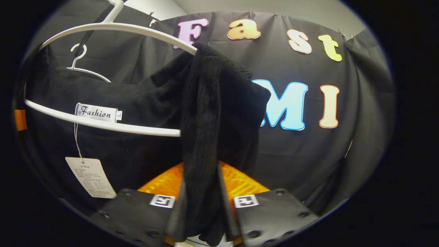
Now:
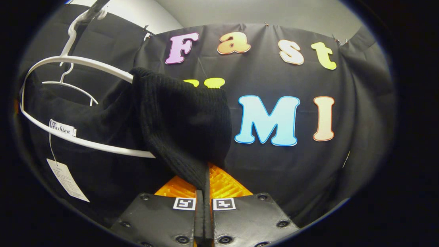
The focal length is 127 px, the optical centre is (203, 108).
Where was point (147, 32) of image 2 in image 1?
[152, 18]
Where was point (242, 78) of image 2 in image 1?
[252, 62]
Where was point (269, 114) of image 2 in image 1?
[279, 98]
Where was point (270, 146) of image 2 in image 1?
[279, 130]
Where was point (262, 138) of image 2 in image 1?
[272, 121]
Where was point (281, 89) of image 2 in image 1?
[290, 75]
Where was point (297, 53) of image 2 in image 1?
[305, 43]
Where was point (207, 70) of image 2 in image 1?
hidden
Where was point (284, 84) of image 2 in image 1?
[293, 71]
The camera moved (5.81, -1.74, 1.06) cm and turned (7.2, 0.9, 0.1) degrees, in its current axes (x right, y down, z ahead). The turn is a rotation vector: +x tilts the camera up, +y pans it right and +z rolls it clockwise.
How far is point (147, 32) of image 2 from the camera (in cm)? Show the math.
Match in image 1: (152, 18)
Lens distortion: too large to triangulate
Depth by eye: about 105.1 cm
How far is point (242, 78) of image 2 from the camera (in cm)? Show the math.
Match in image 1: (252, 62)
Lens distortion: too large to triangulate
Depth by eye: about 69.5 cm
